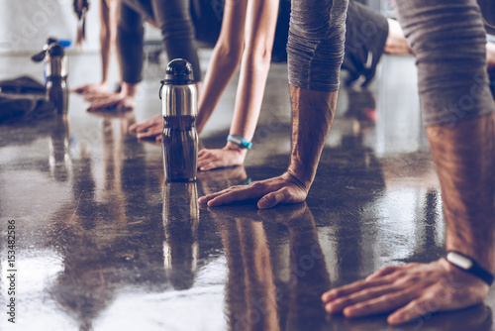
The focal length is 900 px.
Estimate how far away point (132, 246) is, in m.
1.534
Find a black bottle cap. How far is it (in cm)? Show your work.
Position in the image: (178, 72)
Endpoints: (165, 74), (191, 70)
Span in the image = sqrt((191 - 165)^2 + (74 - 70)^2) = 26 px
True span ≈ 5.4 cm
Distance = focal length * true span / span in the image = 900 * 5.4 / 26 = 186.9 cm
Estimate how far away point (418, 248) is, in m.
1.511
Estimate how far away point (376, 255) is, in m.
1.487
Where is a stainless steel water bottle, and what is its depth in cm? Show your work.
Position in the image: (179, 122)
Endpoints: (178, 58), (180, 180)
Span in the image = sqrt((180 - 178)^2 + (180 - 58)^2) = 122 px
True span ≈ 25.7 cm
Distance = focal length * true span / span in the image = 900 * 25.7 / 122 = 189.6 cm
